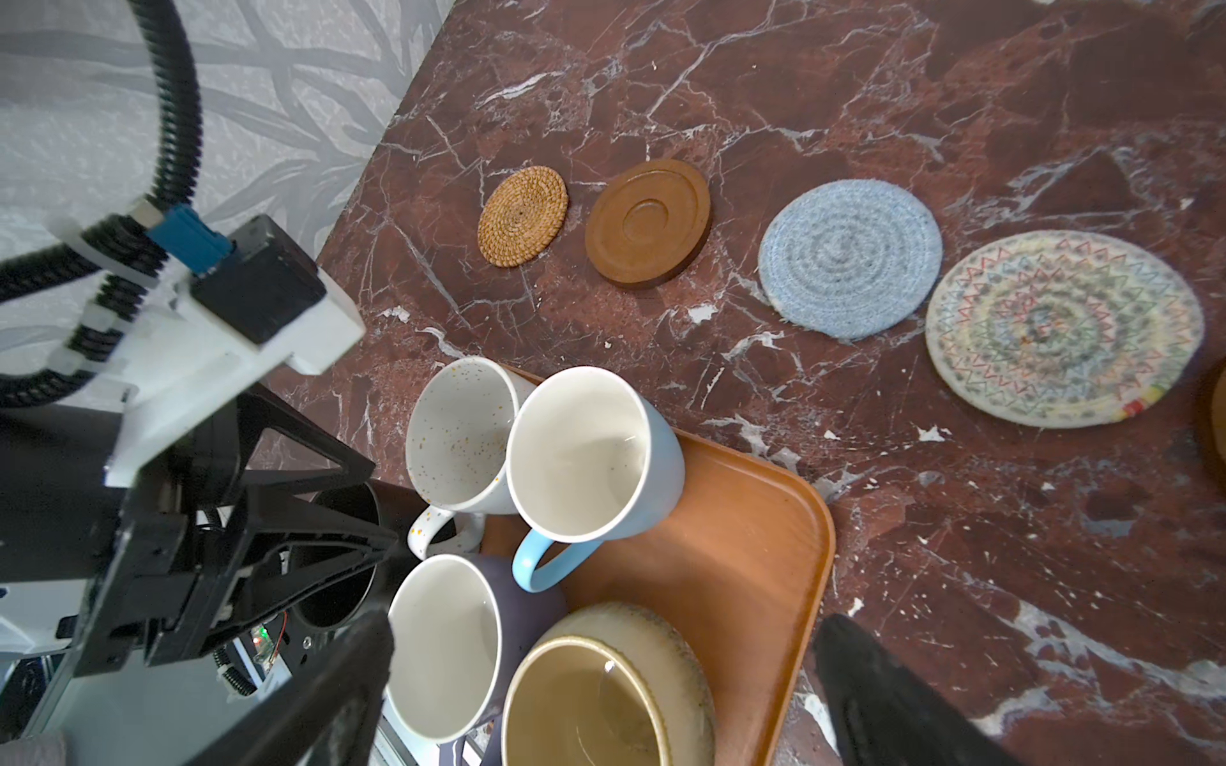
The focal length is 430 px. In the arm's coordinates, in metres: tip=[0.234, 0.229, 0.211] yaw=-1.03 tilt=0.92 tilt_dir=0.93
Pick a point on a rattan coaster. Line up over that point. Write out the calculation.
Rattan coaster: at (525, 209)
Where the gripper would land: (738, 583)
Offset right in the image: about -0.167 m
Offset up in the image: about 0.322 m
Image right, in the arm's axes = (cos(yaw), sin(yaw)) = (cos(-1.03), sin(-1.03)) = (0.515, -0.857)
Image up, in the arm's axes = (-sin(yaw), cos(yaw)) = (0.857, 0.515)
Move = offset right * image right + offset up * image up = -0.167 * (0.515, -0.857) + 0.322 * (0.857, 0.515) = (0.190, 0.309) m
New position = tip + move = (0.234, 0.229) + (0.190, 0.309) = (0.424, 0.538) m
Distance to move = sqrt(0.190^2 + 0.309^2) = 0.363 m
Lined up before the move (within 0.02 m)? 0.363 >= 0.02, so no
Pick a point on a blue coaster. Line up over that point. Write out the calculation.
Blue coaster: at (849, 253)
Where the gripper would land: (738, 583)
Offset right in the image: about 0.094 m
Offset up in the image: about 0.190 m
Image right, in the arm's axes = (cos(yaw), sin(yaw)) = (cos(-1.03), sin(-1.03)) = (0.515, -0.857)
Image up, in the arm's axes = (-sin(yaw), cos(yaw)) = (0.857, 0.515)
Move = offset right * image right + offset up * image up = 0.094 * (0.515, -0.857) + 0.190 * (0.857, 0.515) = (0.211, 0.017) m
New position = tip + move = (0.234, 0.229) + (0.211, 0.017) = (0.445, 0.246) m
Distance to move = sqrt(0.211^2 + 0.017^2) = 0.212 m
Lined up before the move (within 0.02 m)? 0.212 >= 0.02, so no
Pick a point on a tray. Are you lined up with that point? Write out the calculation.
Tray: at (730, 570)
Where the gripper would land: (738, 583)
Offset right in the image: about -0.005 m
Offset up in the image: about 0.008 m
Image right, in the arm's axes = (cos(yaw), sin(yaw)) = (cos(-1.03), sin(-1.03)) = (0.515, -0.857)
Image up, in the arm's axes = (-sin(yaw), cos(yaw)) = (0.857, 0.515)
Move = offset right * image right + offset up * image up = -0.005 * (0.515, -0.857) + 0.008 * (0.857, 0.515) = (0.004, 0.008) m
New position = tip + move = (0.234, 0.229) + (0.004, 0.008) = (0.238, 0.237) m
Distance to move = sqrt(0.004^2 + 0.008^2) = 0.009 m
Lined up (within 0.02 m)? 0.009 < 0.02, so yes
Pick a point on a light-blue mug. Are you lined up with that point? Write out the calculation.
Light-blue mug: at (594, 448)
Where the gripper would land: (738, 583)
Offset right in the image: about -0.067 m
Offset up in the image: about 0.073 m
Image right, in the arm's axes = (cos(yaw), sin(yaw)) = (cos(-1.03), sin(-1.03)) = (0.515, -0.857)
Image up, in the arm's axes = (-sin(yaw), cos(yaw)) = (0.857, 0.515)
Move = offset right * image right + offset up * image up = -0.067 * (0.515, -0.857) + 0.073 * (0.857, 0.515) = (0.028, 0.095) m
New position = tip + move = (0.234, 0.229) + (0.028, 0.095) = (0.262, 0.324) m
Distance to move = sqrt(0.028^2 + 0.095^2) = 0.099 m
Lined up (within 0.02 m)? 0.099 >= 0.02, so no
